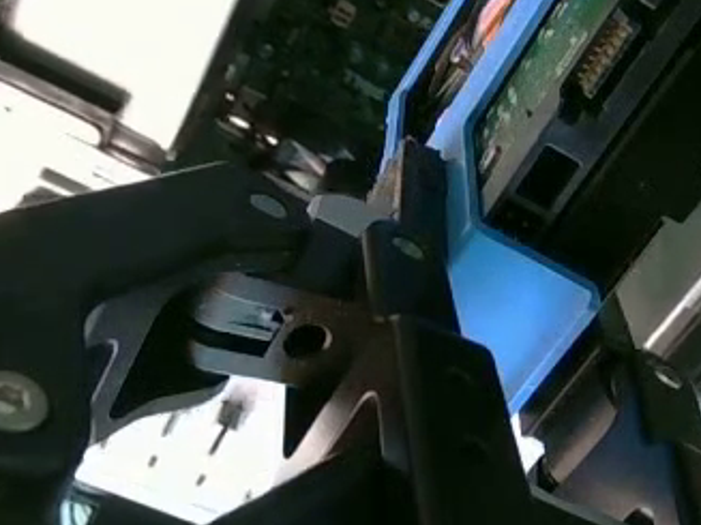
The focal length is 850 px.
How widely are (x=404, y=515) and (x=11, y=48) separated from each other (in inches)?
12.87

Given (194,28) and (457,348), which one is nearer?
(457,348)

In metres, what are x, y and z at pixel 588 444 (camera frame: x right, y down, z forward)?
(0.035, 0.026, 0.120)

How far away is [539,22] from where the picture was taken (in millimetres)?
149

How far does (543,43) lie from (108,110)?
10.06 inches

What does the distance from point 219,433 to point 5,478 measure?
0.576 meters

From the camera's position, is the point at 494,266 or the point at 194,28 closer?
the point at 494,266

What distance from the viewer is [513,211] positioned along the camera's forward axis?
13.1 centimetres

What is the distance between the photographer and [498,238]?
0.126 m

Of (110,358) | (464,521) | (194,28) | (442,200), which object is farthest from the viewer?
(194,28)

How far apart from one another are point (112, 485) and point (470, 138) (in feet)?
1.984

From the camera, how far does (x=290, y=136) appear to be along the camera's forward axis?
0.440 meters

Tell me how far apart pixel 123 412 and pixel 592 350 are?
0.071 metres

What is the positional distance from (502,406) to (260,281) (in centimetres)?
3.3

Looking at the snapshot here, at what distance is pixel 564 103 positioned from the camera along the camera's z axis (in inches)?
4.84

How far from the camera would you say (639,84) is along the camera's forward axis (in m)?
0.118

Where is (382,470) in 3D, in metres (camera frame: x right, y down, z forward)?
(0.003, 0.020, 0.082)

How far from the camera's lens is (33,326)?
0.078m

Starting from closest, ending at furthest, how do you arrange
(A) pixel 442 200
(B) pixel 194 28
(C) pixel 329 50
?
1. (A) pixel 442 200
2. (B) pixel 194 28
3. (C) pixel 329 50

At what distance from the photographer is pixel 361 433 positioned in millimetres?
92

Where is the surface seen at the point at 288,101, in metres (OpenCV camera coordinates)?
(-0.034, -0.091, 0.492)

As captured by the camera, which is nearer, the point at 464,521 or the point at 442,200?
the point at 464,521

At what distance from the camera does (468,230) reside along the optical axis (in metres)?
0.127
